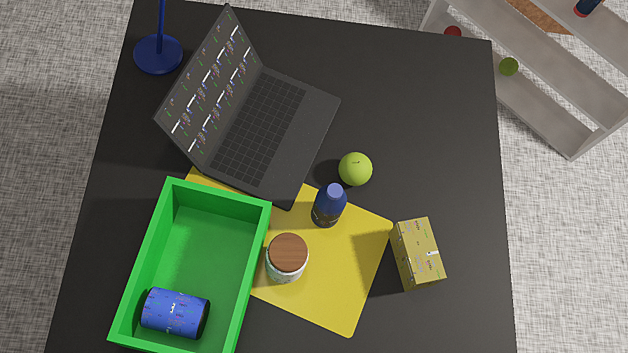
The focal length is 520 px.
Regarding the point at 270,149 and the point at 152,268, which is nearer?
the point at 152,268

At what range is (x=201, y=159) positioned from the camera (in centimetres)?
108.3

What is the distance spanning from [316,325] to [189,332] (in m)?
0.243

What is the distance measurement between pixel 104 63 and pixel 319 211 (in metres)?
1.392

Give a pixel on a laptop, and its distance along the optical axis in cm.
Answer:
[244, 117], 115.5 cm

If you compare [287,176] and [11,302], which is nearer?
[287,176]

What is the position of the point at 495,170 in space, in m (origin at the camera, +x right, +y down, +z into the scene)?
(0.413, -0.014, 1.193)

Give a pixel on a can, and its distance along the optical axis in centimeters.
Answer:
(174,313), 91.8 centimeters

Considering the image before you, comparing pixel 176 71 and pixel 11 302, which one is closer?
pixel 176 71

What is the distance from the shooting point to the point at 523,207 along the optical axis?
6.539 ft

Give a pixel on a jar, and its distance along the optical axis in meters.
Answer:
(286, 258), 0.951 meters

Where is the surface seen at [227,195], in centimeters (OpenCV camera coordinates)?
(-16.0, 3.6, 96.7)

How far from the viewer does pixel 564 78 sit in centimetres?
193.1

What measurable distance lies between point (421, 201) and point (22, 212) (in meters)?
1.372

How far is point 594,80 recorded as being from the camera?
1944 millimetres

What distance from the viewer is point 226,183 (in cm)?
109.3

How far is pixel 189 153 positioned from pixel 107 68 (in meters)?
1.171

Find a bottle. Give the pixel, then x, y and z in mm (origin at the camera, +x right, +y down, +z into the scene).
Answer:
(329, 205), at (29, 55, 990)

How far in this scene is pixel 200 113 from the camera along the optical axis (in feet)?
3.462

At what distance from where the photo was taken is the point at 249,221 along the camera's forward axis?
106.7 cm

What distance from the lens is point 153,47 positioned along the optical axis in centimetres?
119.2
